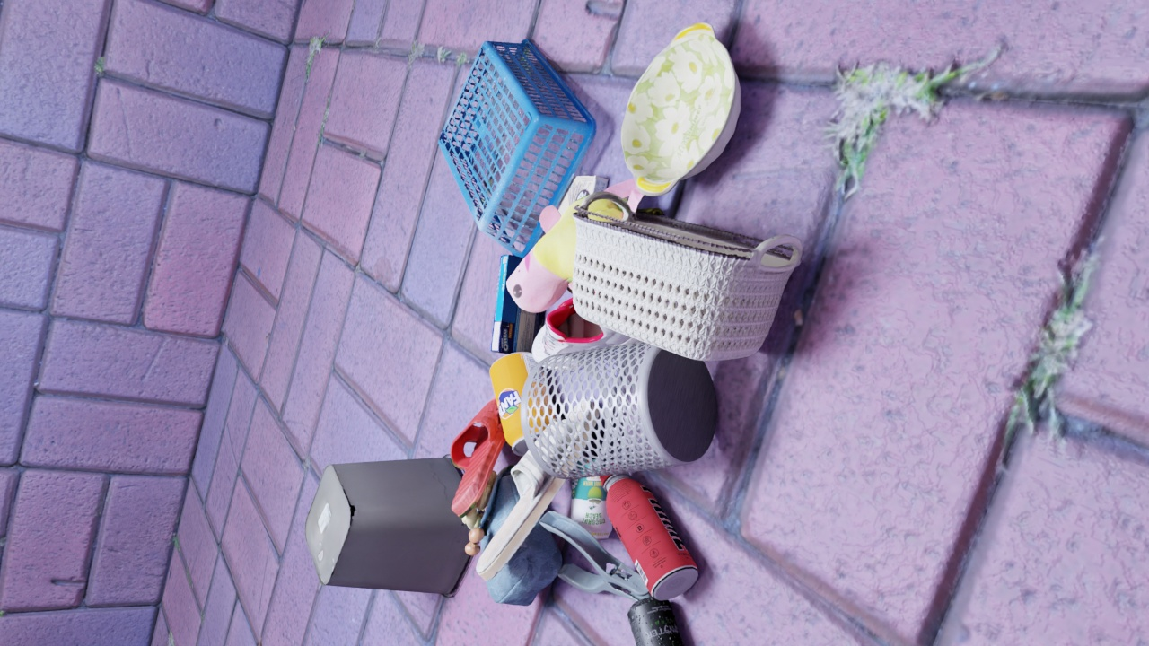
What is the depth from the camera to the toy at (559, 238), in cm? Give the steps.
Opposite edges: (633, 180), (521, 310)
Physical size across the view ≈ 22.8 cm
Size in the image = √((633 − 521)² + (310 − 180)²) = 172 px
Focal length ≈ 820 px
Depth = focal length × physical size ÷ size in the image = 820 × 22.8 ÷ 172 = 108.7 cm
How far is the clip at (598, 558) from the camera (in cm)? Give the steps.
Opposite edges: (542, 516), (642, 599)
Physical size across the view ≈ 16.3 cm
Size in the image = √((642 − 542)² + (599 − 516)²) = 130 px
Depth = focal length × physical size ÷ size in the image = 820 × 16.3 ÷ 130 = 102.8 cm
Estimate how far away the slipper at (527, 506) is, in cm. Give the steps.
Opposite edges: (545, 469), (476, 571)
Physical size across the view ≈ 16.2 cm
Size in the image = √((545 − 476)² + (571 − 469)²) = 123 px
Depth = focal length × physical size ÷ size in the image = 820 × 16.2 ÷ 123 = 108.0 cm
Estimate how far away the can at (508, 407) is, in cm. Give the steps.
Opposite edges: (529, 352), (517, 455)
Physical size across the view ≈ 15.3 cm
Size in the image = √((529 − 517)² + (455 − 352)²) = 104 px
Depth = focal length × physical size ÷ size in the image = 820 × 15.3 ÷ 104 = 120.6 cm
